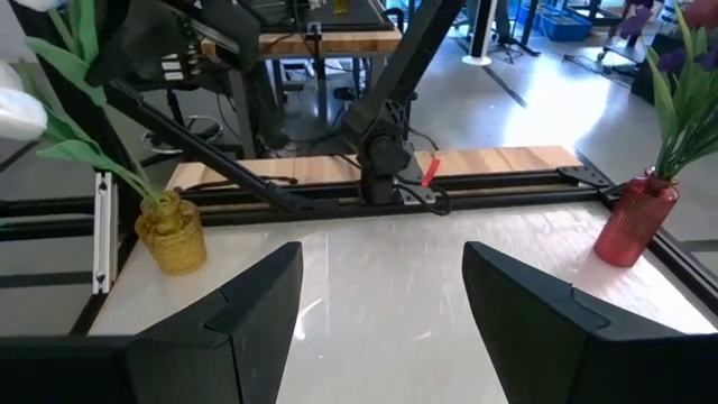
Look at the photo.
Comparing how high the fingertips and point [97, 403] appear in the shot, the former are higher.
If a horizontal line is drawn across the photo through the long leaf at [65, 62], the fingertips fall below it.
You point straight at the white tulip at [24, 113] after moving 23.4 cm to the left and 2.5 cm up.
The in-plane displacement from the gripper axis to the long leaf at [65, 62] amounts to 21.8 cm to the left and 5.7 cm up.
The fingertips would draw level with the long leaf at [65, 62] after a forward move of 17.7 cm.
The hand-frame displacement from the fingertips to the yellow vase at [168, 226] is 23.7 cm to the left, 12.7 cm down and 29.9 cm forward.
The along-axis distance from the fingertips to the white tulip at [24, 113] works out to 14.9 cm.
